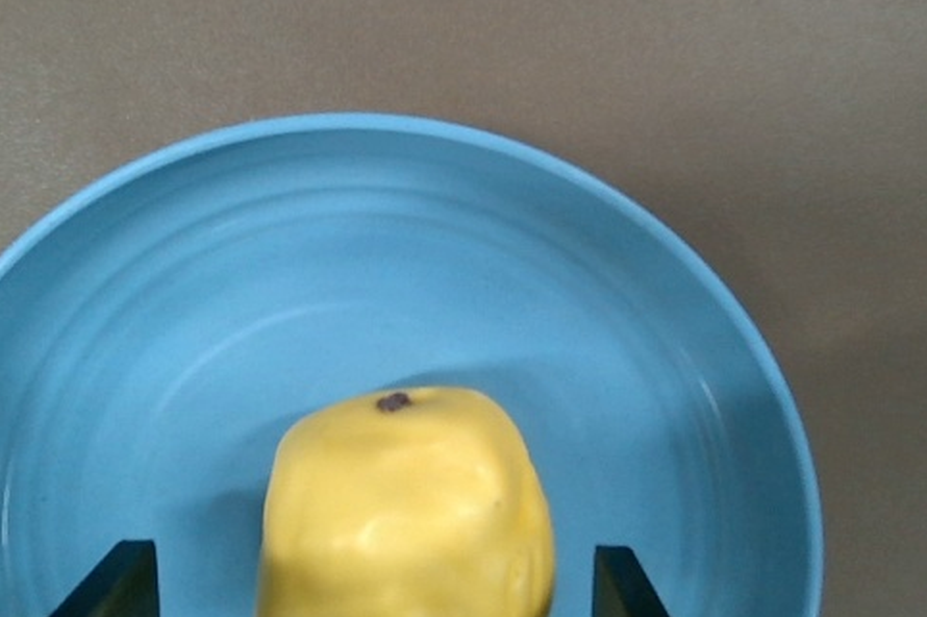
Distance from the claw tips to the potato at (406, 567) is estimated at 3.3 cm.
